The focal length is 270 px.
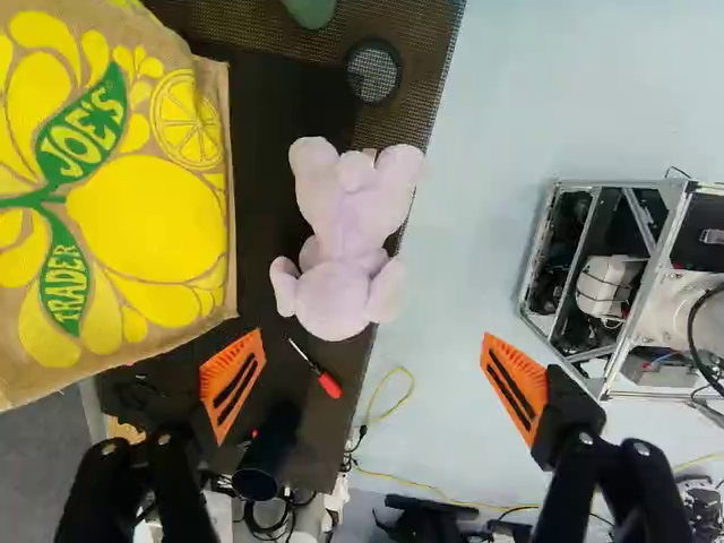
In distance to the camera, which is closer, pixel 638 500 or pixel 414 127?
pixel 638 500

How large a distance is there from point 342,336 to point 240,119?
37.1 centimetres

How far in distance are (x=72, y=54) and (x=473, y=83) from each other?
3.428ft

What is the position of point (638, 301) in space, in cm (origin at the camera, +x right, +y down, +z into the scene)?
(59.0, 4.1, 57.9)

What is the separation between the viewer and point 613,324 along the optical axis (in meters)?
0.769

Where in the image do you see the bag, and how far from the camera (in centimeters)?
(146, 227), 35.0 centimeters

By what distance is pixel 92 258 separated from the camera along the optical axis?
31.0 cm

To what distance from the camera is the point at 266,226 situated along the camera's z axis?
47.4 centimetres

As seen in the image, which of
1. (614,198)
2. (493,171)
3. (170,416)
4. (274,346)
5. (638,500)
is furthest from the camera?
(493,171)

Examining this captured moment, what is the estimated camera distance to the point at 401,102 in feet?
1.298

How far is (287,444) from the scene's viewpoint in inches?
21.49

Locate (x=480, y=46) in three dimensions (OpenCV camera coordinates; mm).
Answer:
(367, -789, 884)

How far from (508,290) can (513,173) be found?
1.532 feet

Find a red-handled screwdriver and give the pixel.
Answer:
(327, 387)

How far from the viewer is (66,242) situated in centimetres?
28.7

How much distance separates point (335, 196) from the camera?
0.325m

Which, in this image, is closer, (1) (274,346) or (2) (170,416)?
(2) (170,416)

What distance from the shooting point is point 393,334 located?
4.106 ft

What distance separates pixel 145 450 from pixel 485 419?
5.262 ft
